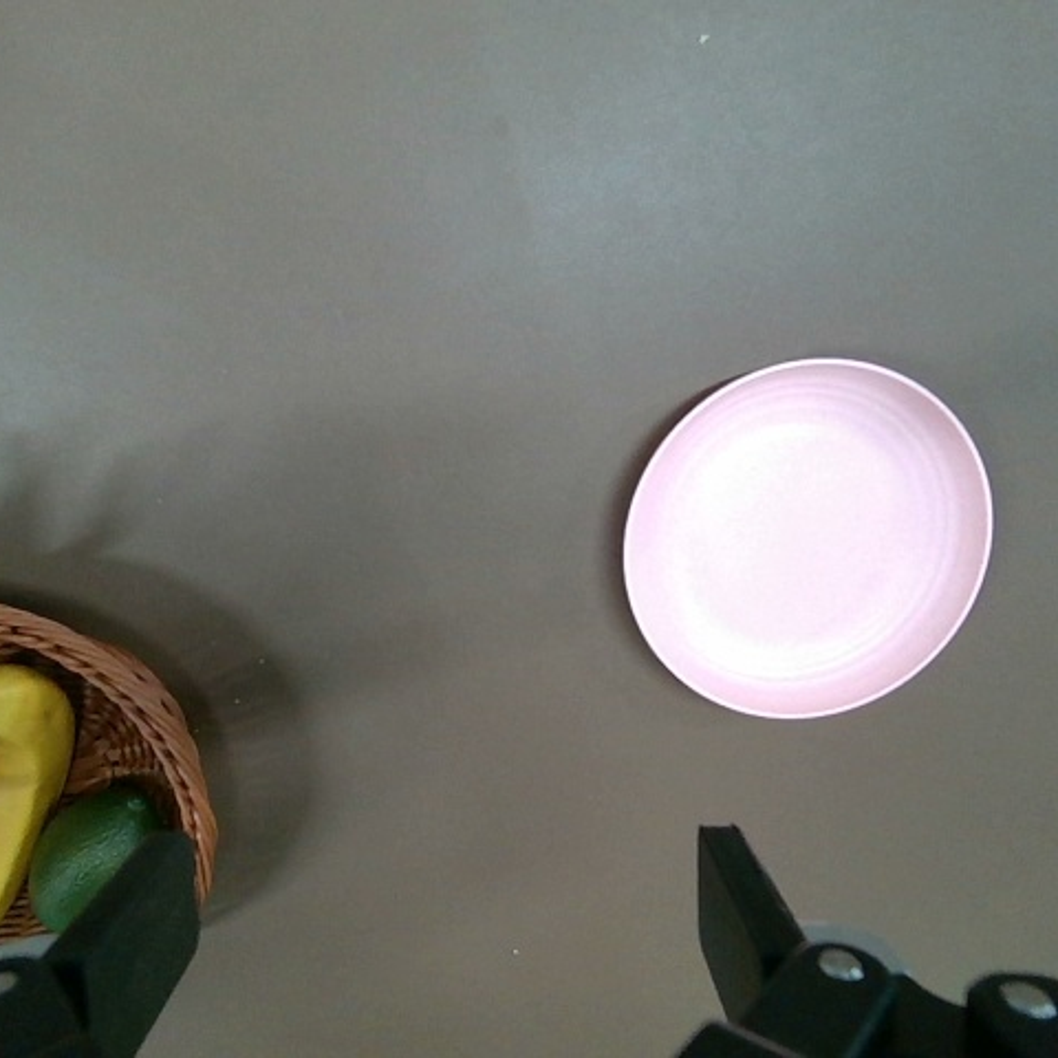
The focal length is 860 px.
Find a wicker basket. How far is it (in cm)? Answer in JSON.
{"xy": [113, 682], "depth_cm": 40.9}
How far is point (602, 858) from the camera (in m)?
0.519
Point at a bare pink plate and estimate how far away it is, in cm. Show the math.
Location: (810, 527)
Edge pixels: (624, 538), (990, 538)
Size in pixels = 990 - 624 = 366 px
Actual size ≈ 19.6 cm
Distance = focal length · actual size / size in pixels = 860 · 19.6 / 366 = 46.1 cm
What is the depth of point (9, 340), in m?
0.433
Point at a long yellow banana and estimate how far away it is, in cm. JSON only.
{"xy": [20, 710], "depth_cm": 40.6}
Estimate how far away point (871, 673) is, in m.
0.476
